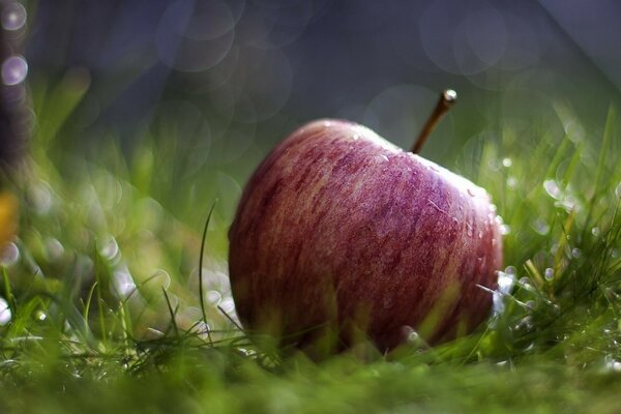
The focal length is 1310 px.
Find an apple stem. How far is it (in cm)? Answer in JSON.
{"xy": [435, 117], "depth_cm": 37.7}
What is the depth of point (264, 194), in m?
0.351
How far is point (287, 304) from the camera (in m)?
0.344
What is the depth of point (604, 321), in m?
0.327
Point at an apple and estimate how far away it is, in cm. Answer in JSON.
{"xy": [361, 241], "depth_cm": 33.6}
